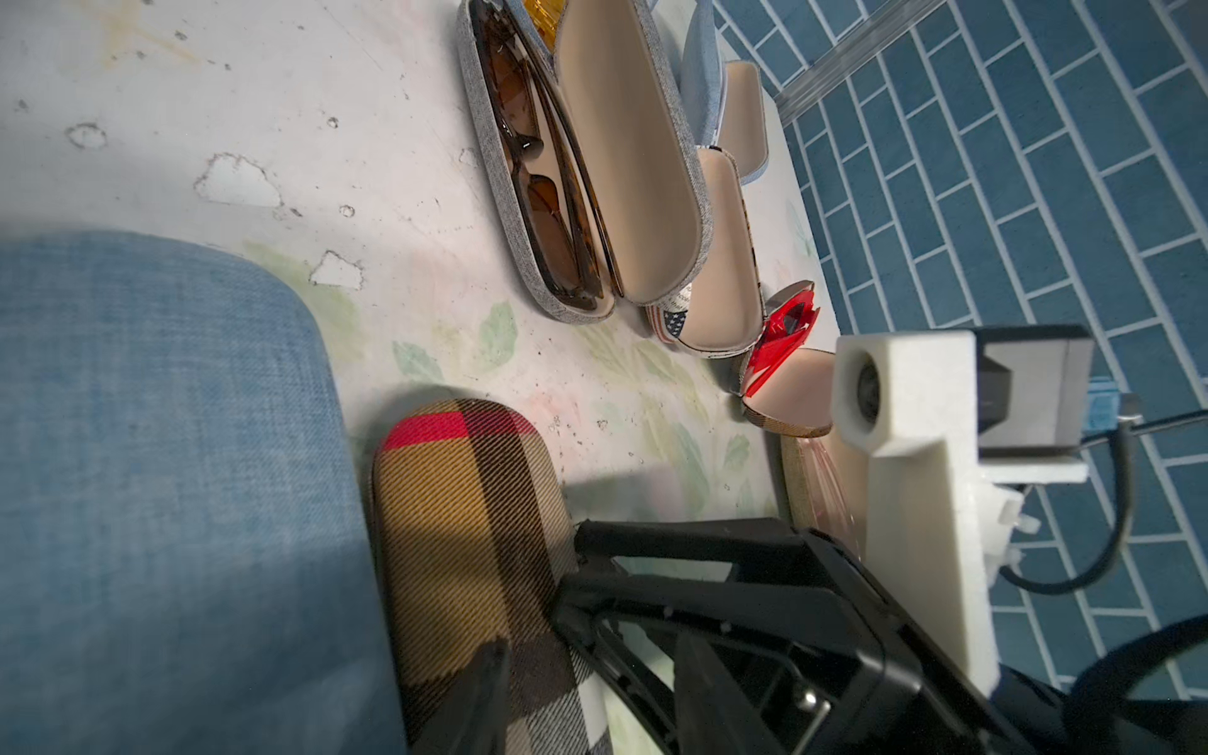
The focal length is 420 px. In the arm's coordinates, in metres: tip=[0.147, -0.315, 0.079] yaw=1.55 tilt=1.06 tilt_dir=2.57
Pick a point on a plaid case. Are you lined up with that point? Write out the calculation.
Plaid case: pixel (475, 548)
Going straight down, the gripper lands at: (506, 627)
Offset right in the picture ≈ -0.010 m
Offset up in the picture ≈ 0.020 m
Picture right, in the arm's axes = (cos(yaw), sin(yaw)) = (cos(1.55), sin(1.55)) = (0.021, 1.000)
Picture up, in the arm's axes = (-sin(yaw), cos(yaw)) = (-1.000, 0.021)
Move = offset right * picture right + offset up * picture up = -0.010 * (0.021, 1.000) + 0.020 * (-1.000, 0.021) = (-0.020, -0.010) m
Target = tip + move = (0.147, -0.315) + (-0.020, -0.010) = (0.127, -0.325) m
Length of the move = sqrt((-0.020)^2 + (-0.010)^2) = 0.022 m
Lined up (within 0.02 m)? 0.022 >= 0.02, so no
